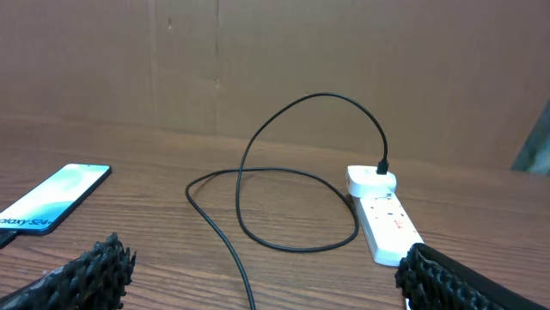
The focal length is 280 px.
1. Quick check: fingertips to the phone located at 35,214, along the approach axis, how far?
~0.213 meters
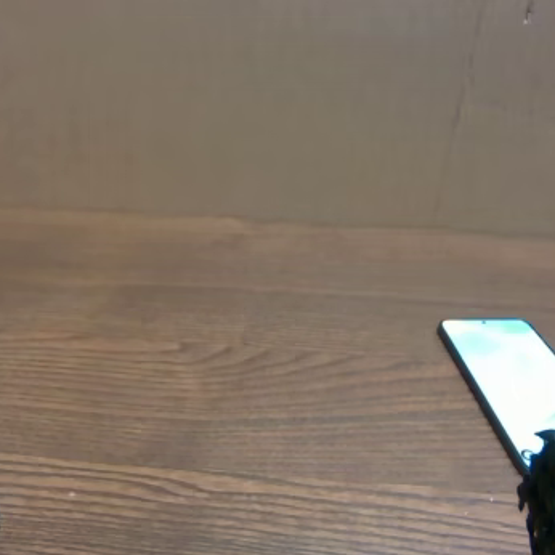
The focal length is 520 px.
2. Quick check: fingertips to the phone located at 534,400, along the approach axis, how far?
~0.205 meters
